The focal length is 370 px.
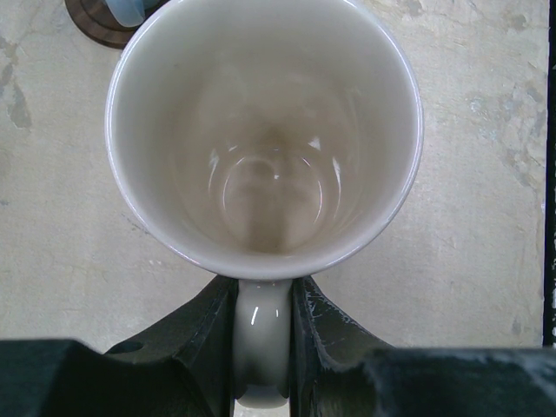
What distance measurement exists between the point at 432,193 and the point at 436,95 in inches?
2.81

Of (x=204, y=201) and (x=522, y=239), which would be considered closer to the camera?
(x=204, y=201)

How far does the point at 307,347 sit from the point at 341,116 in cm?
9.2

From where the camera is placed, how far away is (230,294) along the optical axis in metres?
0.113

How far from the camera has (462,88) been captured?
0.265 m

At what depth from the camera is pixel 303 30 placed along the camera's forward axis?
12.4cm

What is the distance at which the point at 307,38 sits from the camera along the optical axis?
0.126 metres

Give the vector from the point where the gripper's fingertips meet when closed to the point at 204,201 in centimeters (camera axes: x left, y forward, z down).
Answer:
(2.6, 1.0, -2.9)

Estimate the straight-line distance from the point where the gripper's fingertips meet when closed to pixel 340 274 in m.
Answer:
0.108

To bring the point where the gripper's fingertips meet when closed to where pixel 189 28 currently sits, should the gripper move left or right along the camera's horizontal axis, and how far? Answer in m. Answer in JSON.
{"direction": "left", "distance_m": 0.023}

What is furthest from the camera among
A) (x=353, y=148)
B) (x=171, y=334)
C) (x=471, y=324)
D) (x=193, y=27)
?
(x=471, y=324)

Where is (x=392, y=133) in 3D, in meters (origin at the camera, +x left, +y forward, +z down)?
(-0.036, 0.116, -0.023)

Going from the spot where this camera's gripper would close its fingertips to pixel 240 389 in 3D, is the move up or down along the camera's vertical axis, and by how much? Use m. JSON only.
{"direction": "down", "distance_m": 0.030}

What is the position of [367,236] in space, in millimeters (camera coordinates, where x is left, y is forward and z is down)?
(-24, 100, 8)

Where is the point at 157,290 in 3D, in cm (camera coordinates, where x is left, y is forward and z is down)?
(7.8, 24.2, 5.3)

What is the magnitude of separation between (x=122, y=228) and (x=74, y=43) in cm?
13.9

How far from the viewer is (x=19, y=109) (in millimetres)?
260

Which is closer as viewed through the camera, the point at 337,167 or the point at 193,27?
the point at 193,27

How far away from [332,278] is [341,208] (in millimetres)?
104

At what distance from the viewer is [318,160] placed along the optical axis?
167mm

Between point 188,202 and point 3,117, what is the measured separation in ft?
0.664

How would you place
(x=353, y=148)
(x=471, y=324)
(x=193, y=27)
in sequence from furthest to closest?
1. (x=471, y=324)
2. (x=353, y=148)
3. (x=193, y=27)

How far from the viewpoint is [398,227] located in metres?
0.249

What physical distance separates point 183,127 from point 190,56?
25 millimetres

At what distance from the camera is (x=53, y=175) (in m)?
0.253

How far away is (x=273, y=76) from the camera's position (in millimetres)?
141

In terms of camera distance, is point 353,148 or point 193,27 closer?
point 193,27
